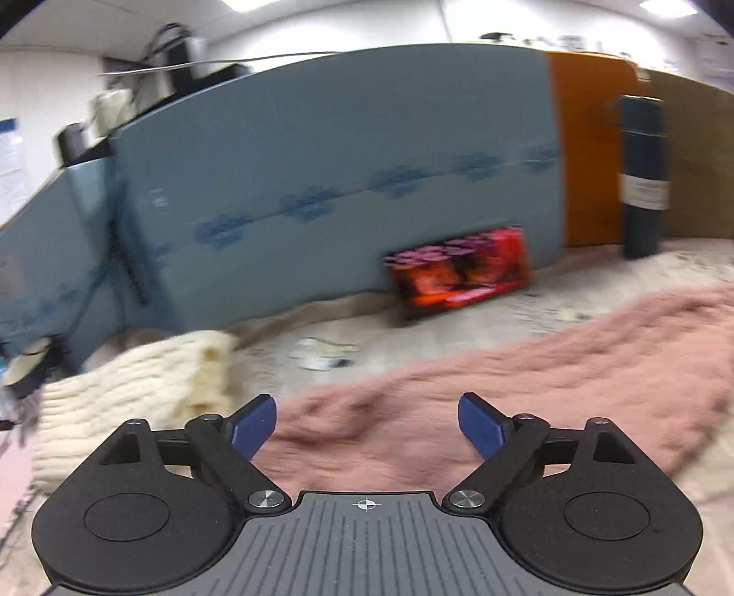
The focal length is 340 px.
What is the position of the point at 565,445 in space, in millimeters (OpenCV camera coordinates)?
(56, 37, 81)

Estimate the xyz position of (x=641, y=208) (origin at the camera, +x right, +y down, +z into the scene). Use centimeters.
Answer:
(35.2, -13.8, 32.3)

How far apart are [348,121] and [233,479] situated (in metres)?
0.299

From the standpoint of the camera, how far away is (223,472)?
0.068 metres

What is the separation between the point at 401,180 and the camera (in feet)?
1.030

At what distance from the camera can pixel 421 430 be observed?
16.9 centimetres

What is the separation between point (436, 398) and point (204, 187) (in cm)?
26.7

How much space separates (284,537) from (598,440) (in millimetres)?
87

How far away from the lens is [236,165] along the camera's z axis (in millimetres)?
274

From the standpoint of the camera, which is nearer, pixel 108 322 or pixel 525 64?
pixel 525 64

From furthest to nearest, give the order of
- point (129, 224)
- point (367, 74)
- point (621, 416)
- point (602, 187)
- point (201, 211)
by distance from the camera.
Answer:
point (602, 187)
point (129, 224)
point (201, 211)
point (367, 74)
point (621, 416)

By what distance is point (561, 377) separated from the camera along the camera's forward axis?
19.1cm

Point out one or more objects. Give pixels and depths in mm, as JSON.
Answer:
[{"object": "cream knitted garment", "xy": [133, 390], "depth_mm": 209}, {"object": "pink knitted sweater", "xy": [528, 367], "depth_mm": 205}, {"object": "blue box", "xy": [321, 174], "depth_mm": 296}]

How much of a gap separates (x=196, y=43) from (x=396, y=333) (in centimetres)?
37.4

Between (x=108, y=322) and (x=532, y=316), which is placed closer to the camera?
(x=532, y=316)

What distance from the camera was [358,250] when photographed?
1.116ft

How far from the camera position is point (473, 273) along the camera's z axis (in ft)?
1.117

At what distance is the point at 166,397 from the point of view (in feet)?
0.610
